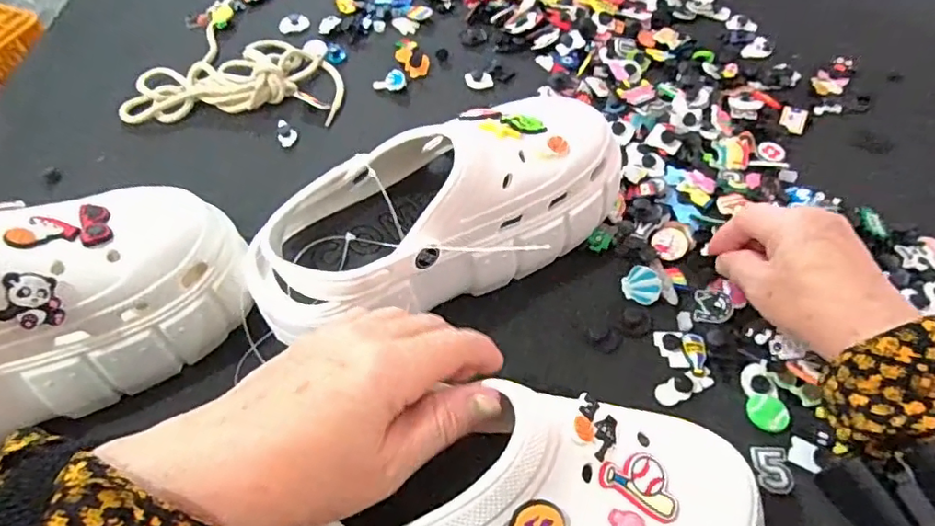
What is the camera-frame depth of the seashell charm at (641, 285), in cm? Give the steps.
Edge pixels: (620, 285), (662, 285)
Physical span across the view: about 2.9 cm
Apparent span = 662 - 620 = 42 px
Focal length: about 560 px
Depth = focal length * physical span / apparent span = 560 * 2.9 / 42 = 38.7 cm
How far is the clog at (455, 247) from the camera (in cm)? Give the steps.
Edge pixels: (246, 275), (622, 156)
Physical span across the view: about 25.2 cm
Apparent span = sqrt((622 - 246)^2 + (275 - 156)^2) = 394 px
Depth = focal length * physical span / apparent span = 560 * 25.2 / 394 = 35.8 cm
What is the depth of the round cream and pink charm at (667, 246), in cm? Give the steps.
Edge pixels: (649, 241), (691, 241)
Physical span across the view: about 3.1 cm
Apparent span = 691 - 649 = 42 px
Depth = focal length * physical span / apparent span = 560 * 3.1 / 42 = 41.3 cm
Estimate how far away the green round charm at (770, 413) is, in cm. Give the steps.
Edge pixels: (746, 413), (790, 413)
Physical span across the view: about 2.7 cm
Apparent span = 790 - 746 = 44 px
Depth = focal length * physical span / apparent span = 560 * 2.7 / 44 = 34.4 cm
